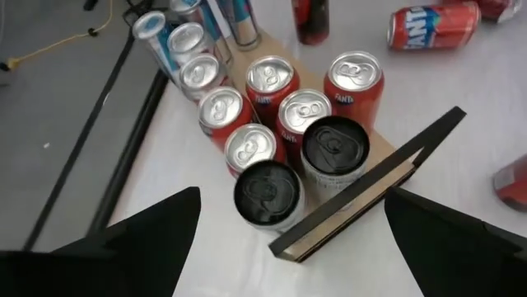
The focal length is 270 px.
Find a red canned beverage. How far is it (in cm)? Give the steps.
Pixel: (354, 79)
Edge pixels: (323, 81), (381, 96)
Span in pixels = sqrt((381 - 323)**2 + (96 - 81)**2) = 60 px
Real span ~ 6.2 cm
Distance = focal length * real span / span in pixels = 270 * 6.2 / 60 = 27.9 cm
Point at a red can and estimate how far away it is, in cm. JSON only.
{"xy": [434, 25], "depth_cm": 41.2}
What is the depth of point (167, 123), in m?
0.523
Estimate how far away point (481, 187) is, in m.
0.355
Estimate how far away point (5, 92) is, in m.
2.072
